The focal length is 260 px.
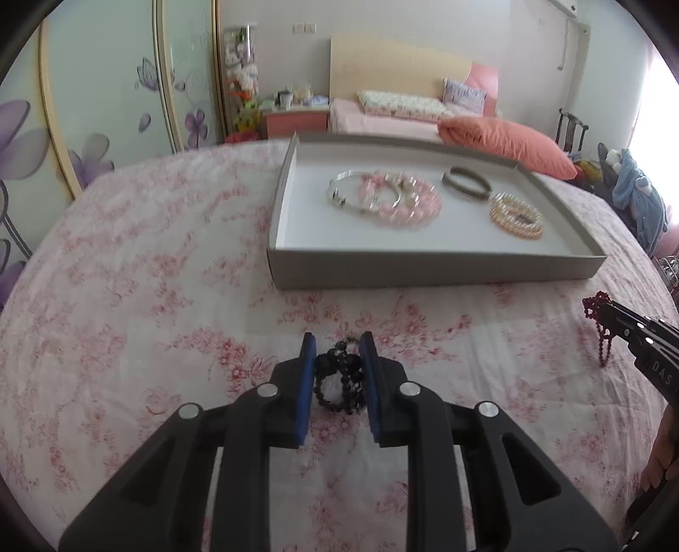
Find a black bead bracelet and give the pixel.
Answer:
(340,382)

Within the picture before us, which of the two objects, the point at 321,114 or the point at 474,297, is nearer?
the point at 474,297

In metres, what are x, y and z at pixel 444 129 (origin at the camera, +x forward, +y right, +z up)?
(1.247, 0.611, 0.851)

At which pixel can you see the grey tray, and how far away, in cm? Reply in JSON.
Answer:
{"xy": [425, 268], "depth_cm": 15.2}

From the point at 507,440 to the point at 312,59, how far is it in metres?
2.248

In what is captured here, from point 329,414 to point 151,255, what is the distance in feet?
0.616

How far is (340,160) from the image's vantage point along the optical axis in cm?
28.4

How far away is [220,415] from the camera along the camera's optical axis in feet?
0.217

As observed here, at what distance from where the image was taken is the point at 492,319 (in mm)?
154

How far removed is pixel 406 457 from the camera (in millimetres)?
100

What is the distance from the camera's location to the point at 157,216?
0.216 meters

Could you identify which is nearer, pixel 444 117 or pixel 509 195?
pixel 509 195

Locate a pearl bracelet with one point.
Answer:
(516,215)

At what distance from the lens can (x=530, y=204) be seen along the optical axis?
0.269 meters

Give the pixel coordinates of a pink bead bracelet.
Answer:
(403,200)

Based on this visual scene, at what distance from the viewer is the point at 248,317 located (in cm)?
14.9

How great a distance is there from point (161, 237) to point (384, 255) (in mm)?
194

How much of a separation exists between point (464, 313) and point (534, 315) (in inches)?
2.60

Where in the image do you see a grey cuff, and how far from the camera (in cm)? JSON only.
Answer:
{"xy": [465, 183], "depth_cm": 27.5}

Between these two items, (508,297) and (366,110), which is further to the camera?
(366,110)

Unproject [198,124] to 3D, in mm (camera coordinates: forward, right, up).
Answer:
(1333, -934, 1017)

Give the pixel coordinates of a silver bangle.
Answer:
(361, 195)

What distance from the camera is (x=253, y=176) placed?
0.868ft
